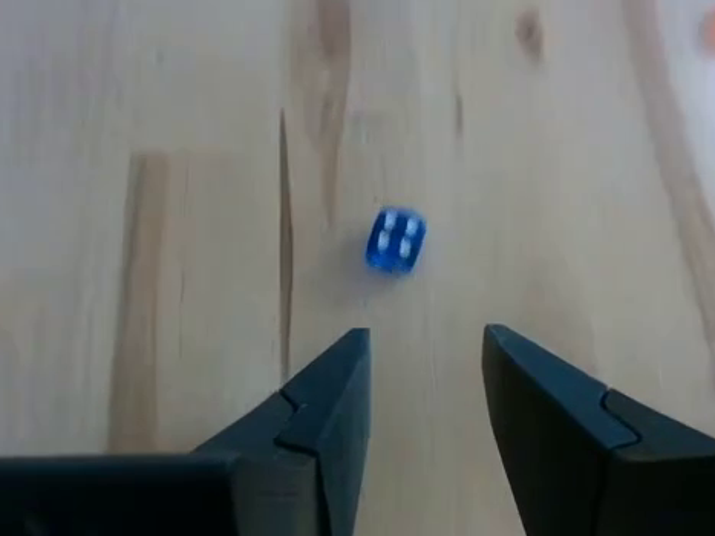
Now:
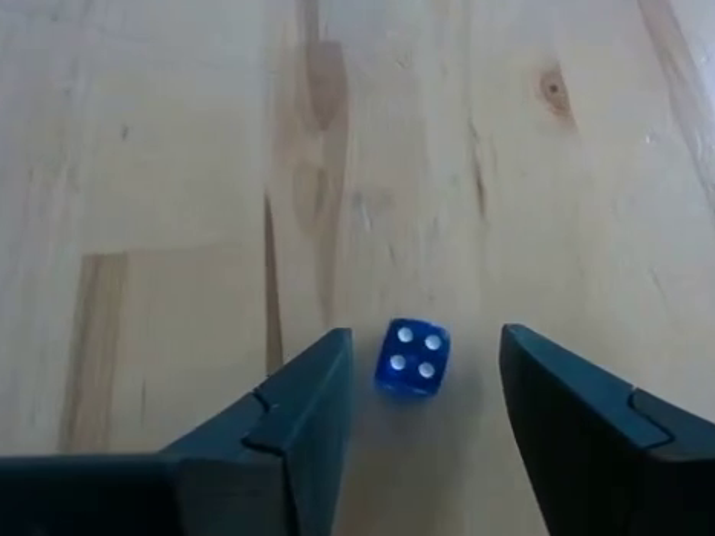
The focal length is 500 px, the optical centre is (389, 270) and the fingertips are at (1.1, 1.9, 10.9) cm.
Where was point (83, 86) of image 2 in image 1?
[122, 12]
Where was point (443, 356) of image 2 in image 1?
[419, 240]
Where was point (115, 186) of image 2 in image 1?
[154, 99]
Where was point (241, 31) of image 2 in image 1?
out of view
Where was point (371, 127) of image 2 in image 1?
[370, 59]
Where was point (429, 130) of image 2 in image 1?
[419, 63]
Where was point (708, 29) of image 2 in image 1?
out of view
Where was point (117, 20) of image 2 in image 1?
out of view
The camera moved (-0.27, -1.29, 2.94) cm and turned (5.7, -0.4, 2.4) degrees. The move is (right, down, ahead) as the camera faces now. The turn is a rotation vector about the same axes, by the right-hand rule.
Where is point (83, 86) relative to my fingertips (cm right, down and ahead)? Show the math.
In image 1: (122, 12)
Lens distortion: small
Without the rotation = (122, 12) rotated by (-5.7, 0.4, -2.4) degrees = (129, 83)
Parallax in x = 129 − 83 = 46 px
Pixels from centre = 129 − 389 = -260 px
Depth = (focal length × move right − pixels from centre × move ahead) / parallax = (500 × (-0.27) − (-260) × 2.94) / 46 = (-135 − (-764.4)) / 46 = 629.4 / 46 = 13.7 cm
Right of the camera = (x − centre x) × depth / focal length = (83 − 389) × 13.7 / 500 = -8.4 cm
Down from the camera = (y − centre y) × depth / focal length = (86 − 270) × 13.7 / 500 = -5.0 cm
From the fingertips = (right, down, depth) − fingertips = (-8.4, -5.0, 13.7) − (1.1, 1.9, 10.9) = (-9.5, -6.9, 2.8) cm
Between the fingers? no
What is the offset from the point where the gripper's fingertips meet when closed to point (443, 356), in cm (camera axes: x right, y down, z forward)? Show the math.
In image 1: (419, 240)
Lens distortion: small
Without the rotation = (419, 240) rotated by (-5.7, 0.4, -2.4) degrees = (422, 288)
Parallax in y = 288 − 356 = -68 px
Pixels from centre = 288 − 270 = 18 px
Depth = (focal length × move down − pixels from centre × move ahead) / parallax = (500 × (-1.29) − 18 × 2.94) / (-68) = (-645 − 52.92) / (-68) = -697.92 / (-68) = 10.3 cm
Right of the camera = (x − centre x) × depth / focal length = (443 − 389) × 10.3 / 500 = 1.1 cm
Down from the camera = (y − centre y) × depth / focal length = (356 − 270) × 10.3 / 500 = 1.8 cm
From the fingertips = (right, down, depth) − fingertips = (1.1, 1.8, 10.3) − (1.1, 1.9, 10.9) = (0.0, -0.1, -0.6) cm
Between the fingers? yes
